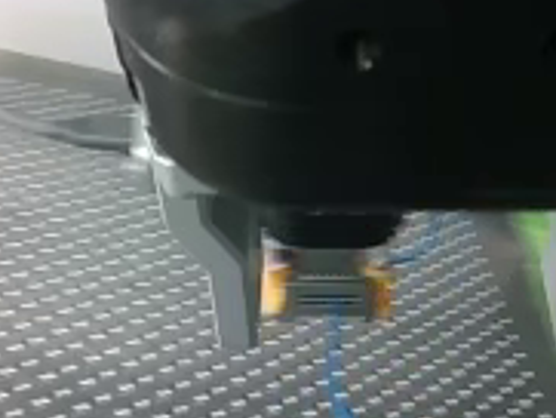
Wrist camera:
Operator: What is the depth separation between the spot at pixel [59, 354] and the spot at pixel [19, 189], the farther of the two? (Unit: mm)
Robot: 144
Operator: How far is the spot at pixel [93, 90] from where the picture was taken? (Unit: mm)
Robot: 824
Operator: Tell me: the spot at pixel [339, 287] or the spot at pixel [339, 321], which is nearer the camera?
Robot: spot at pixel [339, 287]
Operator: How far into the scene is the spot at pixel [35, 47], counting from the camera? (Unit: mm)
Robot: 883
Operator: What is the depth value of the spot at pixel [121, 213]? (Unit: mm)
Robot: 654
